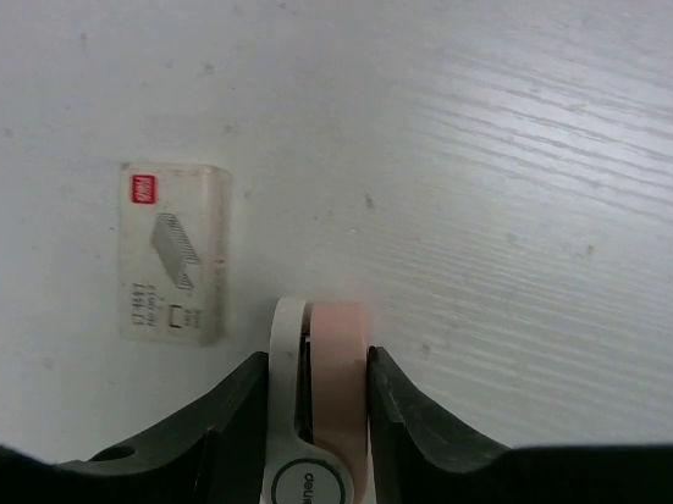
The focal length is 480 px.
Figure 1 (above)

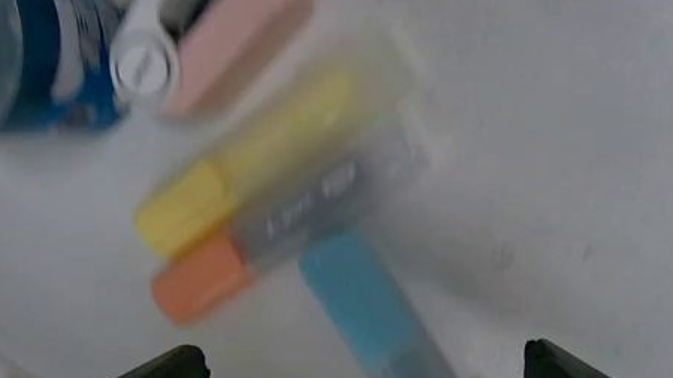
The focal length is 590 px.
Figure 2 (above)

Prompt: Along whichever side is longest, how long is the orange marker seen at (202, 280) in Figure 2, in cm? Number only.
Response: 10.8

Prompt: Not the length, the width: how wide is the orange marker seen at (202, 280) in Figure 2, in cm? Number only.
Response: 2.0

